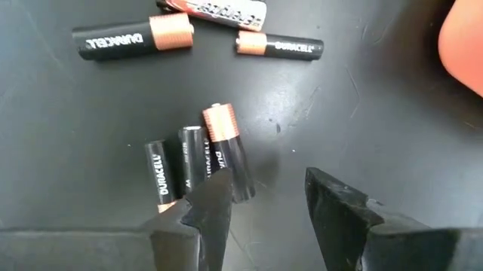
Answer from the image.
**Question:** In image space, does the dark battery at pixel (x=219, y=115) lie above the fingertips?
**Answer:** Yes.

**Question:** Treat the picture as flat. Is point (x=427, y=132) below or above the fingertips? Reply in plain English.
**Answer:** In the picture, point (x=427, y=132) is above the fingertips.

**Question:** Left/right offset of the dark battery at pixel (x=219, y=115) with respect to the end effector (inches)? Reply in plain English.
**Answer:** Compared with the fingertips, the dark battery at pixel (x=219, y=115) sits off to the side by 0.9 inches left.

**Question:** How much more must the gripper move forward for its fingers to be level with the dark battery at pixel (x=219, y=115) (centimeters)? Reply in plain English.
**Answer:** Along the tool axis, the dark battery at pixel (x=219, y=115) sits beyond the tool tip by 1.4 centimeters.

